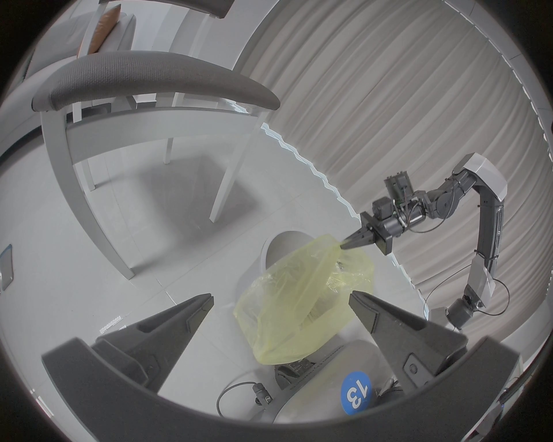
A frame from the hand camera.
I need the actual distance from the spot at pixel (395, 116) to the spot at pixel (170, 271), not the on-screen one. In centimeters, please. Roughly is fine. 169
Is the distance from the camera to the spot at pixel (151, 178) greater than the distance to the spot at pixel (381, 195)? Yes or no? no
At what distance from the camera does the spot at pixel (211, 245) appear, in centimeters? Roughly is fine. 48
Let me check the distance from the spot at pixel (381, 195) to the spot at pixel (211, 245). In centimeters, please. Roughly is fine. 142
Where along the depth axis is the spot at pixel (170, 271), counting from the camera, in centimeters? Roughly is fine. 36
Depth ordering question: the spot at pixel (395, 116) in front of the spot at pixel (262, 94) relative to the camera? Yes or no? no
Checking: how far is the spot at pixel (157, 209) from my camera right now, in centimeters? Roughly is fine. 43
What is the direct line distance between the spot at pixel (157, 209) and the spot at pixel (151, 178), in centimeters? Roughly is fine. 16
